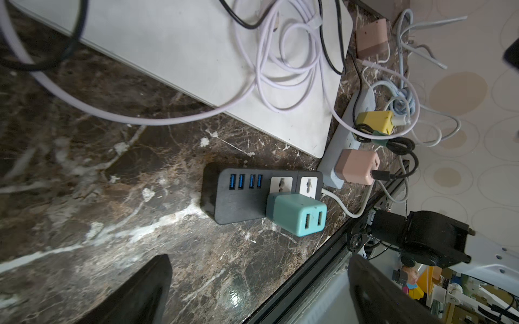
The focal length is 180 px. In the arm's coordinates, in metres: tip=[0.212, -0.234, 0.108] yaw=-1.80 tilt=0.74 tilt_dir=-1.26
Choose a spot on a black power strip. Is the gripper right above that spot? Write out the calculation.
Black power strip: at (247, 196)
Where the gripper would land: (192, 208)
Gap right in the picture ≈ 0.042 m
Gap up in the picture ≈ 0.011 m
Picture right, in the arm's axes = (cos(yaw), sin(yaw)) = (cos(-1.80), sin(-1.80)) = (-0.227, -0.974)
Picture up, in the arm's axes = (-sin(yaw), cos(yaw)) = (0.974, -0.227)
Move = gap right * picture right + gap up * picture up = 0.042 * (-0.227, -0.974) + 0.011 * (0.974, -0.227) = (0.001, -0.043) m
Target = tip + move = (0.212, -0.234) + (0.001, -0.043) = (0.213, -0.277) m
Distance to move = sqrt(0.001^2 + (-0.043)^2) = 0.043 m
Lined up (within 0.02 m)? 0.043 >= 0.02, so no
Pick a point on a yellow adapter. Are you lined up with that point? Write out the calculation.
Yellow adapter: at (373, 118)
Where the gripper would land: (192, 208)
Gap right in the picture ≈ 0.255 m
Gap up in the picture ≈ 0.089 m
Picture right, in the arm's axes = (cos(yaw), sin(yaw)) = (cos(-1.80), sin(-1.80)) = (-0.227, -0.974)
Picture up, in the arm's axes = (-sin(yaw), cos(yaw)) = (0.974, -0.227)
Move = gap right * picture right + gap up * picture up = 0.255 * (-0.227, -0.974) + 0.089 * (0.974, -0.227) = (0.029, -0.269) m
Target = tip + move = (0.212, -0.234) + (0.029, -0.269) = (0.241, -0.503) m
Distance to move = sqrt(0.029^2 + (-0.269)^2) = 0.271 m
Lined up (within 0.02 m)? 0.271 >= 0.02, so no
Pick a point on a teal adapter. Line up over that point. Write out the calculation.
Teal adapter: at (298, 213)
Where the gripper would land: (192, 208)
Gap right in the picture ≈ 0.065 m
Gap up in the picture ≈ 0.002 m
Picture right, in the arm's axes = (cos(yaw), sin(yaw)) = (cos(-1.80), sin(-1.80)) = (-0.227, -0.974)
Picture up, in the arm's axes = (-sin(yaw), cos(yaw)) = (0.974, -0.227)
Move = gap right * picture right + gap up * picture up = 0.065 * (-0.227, -0.974) + 0.002 * (0.974, -0.227) = (-0.013, -0.064) m
Target = tip + move = (0.212, -0.234) + (-0.013, -0.064) = (0.199, -0.298) m
Distance to move = sqrt((-0.013)^2 + (-0.064)^2) = 0.065 m
Lined up to begin with (within 0.02 m)? 0.065 >= 0.02, so no
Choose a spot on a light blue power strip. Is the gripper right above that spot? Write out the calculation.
Light blue power strip: at (331, 165)
Where the gripper would land: (192, 208)
Gap right in the picture ≈ 0.193 m
Gap up in the picture ≈ 0.025 m
Picture right, in the arm's axes = (cos(yaw), sin(yaw)) = (cos(-1.80), sin(-1.80)) = (-0.227, -0.974)
Picture up, in the arm's axes = (-sin(yaw), cos(yaw)) = (0.974, -0.227)
Move = gap right * picture right + gap up * picture up = 0.193 * (-0.227, -0.974) + 0.025 * (0.974, -0.227) = (-0.019, -0.194) m
Target = tip + move = (0.212, -0.234) + (-0.019, -0.194) = (0.193, -0.428) m
Distance to move = sqrt((-0.019)^2 + (-0.194)^2) = 0.195 m
Lined up (within 0.02 m)? 0.195 >= 0.02, so no
